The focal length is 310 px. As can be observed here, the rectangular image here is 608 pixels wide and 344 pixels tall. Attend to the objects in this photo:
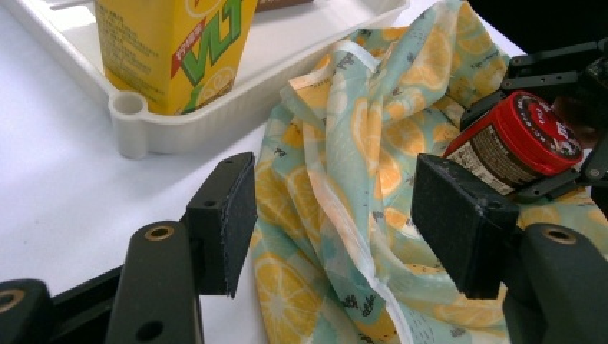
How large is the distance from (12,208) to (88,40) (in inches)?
4.54

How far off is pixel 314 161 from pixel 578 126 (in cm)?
23.4

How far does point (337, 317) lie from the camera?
150 mm

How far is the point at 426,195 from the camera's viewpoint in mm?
96

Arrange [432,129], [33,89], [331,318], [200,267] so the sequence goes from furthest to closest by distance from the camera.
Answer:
1. [432,129]
2. [33,89]
3. [331,318]
4. [200,267]

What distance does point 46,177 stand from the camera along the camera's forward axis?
0.499ft

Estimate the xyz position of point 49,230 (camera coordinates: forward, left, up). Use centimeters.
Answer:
(14.2, 11.7, -2.7)

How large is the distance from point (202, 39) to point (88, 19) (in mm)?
124

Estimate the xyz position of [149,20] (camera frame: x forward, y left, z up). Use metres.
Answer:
(0.117, 0.058, 0.057)

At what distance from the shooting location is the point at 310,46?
281 millimetres

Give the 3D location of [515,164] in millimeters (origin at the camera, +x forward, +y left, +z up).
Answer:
(212, -145, 6)

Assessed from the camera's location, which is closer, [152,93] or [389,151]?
[152,93]

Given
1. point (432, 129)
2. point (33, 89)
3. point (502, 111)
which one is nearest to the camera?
point (33, 89)

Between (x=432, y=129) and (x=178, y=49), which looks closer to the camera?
(x=178, y=49)

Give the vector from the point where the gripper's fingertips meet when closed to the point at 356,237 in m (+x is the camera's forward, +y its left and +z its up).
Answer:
(0.003, -0.009, -0.022)

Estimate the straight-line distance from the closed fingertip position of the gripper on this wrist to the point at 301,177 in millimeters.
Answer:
59

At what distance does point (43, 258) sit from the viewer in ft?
0.45

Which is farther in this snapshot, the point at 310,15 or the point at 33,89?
the point at 310,15

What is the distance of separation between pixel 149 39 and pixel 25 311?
10.7 centimetres

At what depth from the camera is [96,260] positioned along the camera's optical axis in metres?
0.14

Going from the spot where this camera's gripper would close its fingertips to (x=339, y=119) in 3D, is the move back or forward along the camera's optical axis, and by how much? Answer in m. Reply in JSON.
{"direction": "forward", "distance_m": 0.026}

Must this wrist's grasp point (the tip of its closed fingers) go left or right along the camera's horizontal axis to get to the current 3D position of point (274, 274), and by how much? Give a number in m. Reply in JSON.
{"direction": "left", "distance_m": 0.025}

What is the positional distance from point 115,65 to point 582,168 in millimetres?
283

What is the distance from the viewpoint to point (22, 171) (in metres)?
0.15

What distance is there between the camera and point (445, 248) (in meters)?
0.09

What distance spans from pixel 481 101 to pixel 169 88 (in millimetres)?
247

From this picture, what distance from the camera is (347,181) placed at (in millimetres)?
126
